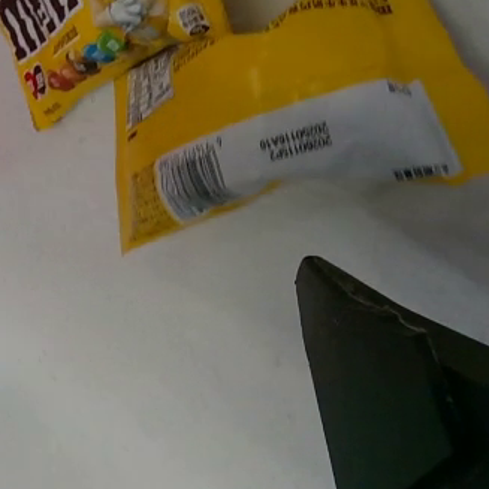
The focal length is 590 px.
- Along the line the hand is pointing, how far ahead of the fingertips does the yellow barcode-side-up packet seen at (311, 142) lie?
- around 0.006m
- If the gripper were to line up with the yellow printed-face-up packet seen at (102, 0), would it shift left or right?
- left
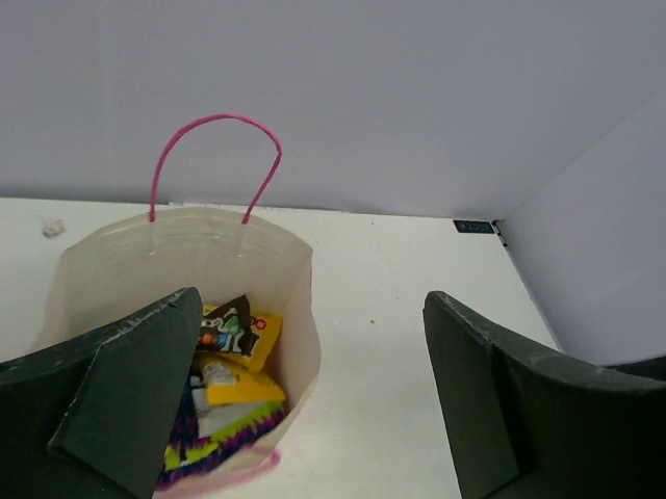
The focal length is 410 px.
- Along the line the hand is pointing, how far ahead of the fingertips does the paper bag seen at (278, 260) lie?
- around 0.134m
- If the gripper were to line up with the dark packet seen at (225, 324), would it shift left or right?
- left
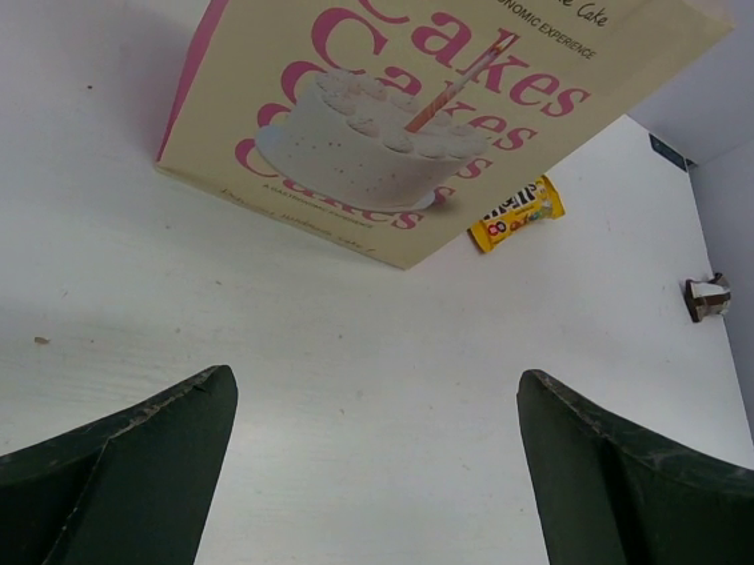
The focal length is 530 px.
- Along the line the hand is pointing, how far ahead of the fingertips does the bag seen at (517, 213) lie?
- around 0.333m
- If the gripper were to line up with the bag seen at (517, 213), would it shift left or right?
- right
